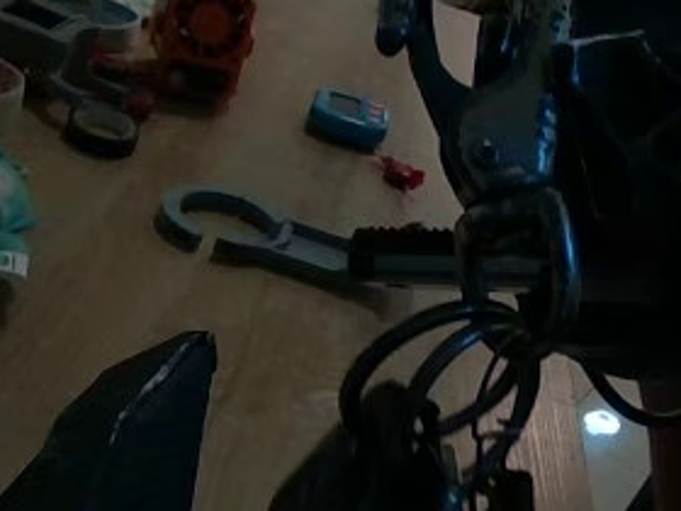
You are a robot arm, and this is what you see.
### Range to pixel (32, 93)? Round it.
60 cm

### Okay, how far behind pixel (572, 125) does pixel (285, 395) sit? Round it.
27 cm

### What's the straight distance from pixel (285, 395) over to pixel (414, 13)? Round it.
29 cm

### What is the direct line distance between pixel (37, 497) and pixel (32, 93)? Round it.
55 cm

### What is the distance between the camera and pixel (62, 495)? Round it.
8 cm

